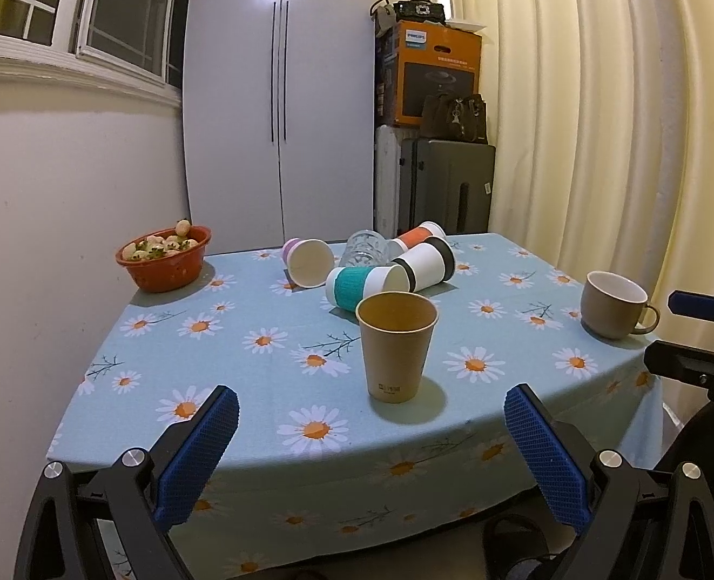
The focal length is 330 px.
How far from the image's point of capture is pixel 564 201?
104.3 centimetres

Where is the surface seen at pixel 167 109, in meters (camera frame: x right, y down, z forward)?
(-0.904, -0.849, 1.217)

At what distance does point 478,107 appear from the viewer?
1.267m

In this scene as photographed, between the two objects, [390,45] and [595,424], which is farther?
[390,45]

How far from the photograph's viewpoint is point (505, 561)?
38.6cm

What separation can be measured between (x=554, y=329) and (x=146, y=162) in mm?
1409

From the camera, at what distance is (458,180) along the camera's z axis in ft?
4.335

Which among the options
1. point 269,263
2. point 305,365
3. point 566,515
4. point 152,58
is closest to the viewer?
point 566,515

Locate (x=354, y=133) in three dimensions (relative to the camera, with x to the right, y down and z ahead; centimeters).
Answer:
(-2.3, -82.4, 162.7)

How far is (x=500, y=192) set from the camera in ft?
4.359

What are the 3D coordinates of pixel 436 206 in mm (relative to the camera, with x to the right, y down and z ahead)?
(335, -360, 1368)

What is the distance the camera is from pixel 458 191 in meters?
1.343

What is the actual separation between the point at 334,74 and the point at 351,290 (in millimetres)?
1529

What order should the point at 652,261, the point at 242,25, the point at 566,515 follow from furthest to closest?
the point at 242,25, the point at 652,261, the point at 566,515

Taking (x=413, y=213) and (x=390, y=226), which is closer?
(x=413, y=213)

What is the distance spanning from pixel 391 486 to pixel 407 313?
0.174 metres

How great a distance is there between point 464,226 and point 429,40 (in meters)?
0.911

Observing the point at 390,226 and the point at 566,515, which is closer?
the point at 566,515

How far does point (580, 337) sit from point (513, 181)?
1104 mm

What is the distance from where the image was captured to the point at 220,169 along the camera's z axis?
1547 mm

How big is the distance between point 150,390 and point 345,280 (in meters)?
0.270

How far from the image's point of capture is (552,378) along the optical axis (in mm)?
311

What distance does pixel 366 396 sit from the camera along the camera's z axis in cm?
30.7
